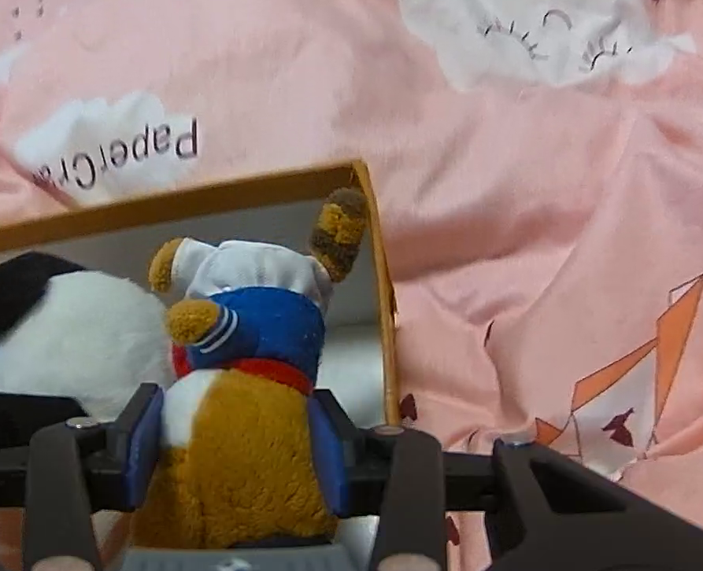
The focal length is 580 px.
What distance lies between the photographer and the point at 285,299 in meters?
0.166

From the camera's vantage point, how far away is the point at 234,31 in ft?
1.158

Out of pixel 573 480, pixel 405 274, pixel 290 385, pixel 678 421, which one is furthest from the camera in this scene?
pixel 405 274

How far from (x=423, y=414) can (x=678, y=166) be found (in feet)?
0.572

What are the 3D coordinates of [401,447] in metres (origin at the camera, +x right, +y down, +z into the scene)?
(0.009, 0.027, 0.095)

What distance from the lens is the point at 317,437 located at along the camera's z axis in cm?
11.9

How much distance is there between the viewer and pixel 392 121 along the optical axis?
1.065 ft

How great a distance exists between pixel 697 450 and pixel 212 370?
0.619 ft

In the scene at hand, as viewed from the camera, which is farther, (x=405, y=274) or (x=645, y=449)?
(x=405, y=274)

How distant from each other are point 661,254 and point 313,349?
18.1 centimetres

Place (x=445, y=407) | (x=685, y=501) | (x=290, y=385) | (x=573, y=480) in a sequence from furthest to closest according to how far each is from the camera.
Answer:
(x=445, y=407), (x=685, y=501), (x=290, y=385), (x=573, y=480)

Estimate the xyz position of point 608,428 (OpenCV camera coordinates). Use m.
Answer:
(0.112, 0.061, 0.232)

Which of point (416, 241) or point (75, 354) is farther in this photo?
point (416, 241)

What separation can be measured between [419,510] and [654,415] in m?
0.209

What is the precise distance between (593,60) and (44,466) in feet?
1.437

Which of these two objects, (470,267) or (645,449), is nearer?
(645,449)

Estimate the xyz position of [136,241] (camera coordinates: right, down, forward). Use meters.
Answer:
(-0.095, -0.019, 0.250)

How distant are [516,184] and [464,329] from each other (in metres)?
0.079

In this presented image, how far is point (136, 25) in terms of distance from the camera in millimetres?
383

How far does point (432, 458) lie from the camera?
90 millimetres

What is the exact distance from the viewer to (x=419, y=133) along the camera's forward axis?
12.40 inches

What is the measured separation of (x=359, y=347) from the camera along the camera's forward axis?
301mm

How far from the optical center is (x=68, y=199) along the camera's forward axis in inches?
14.76
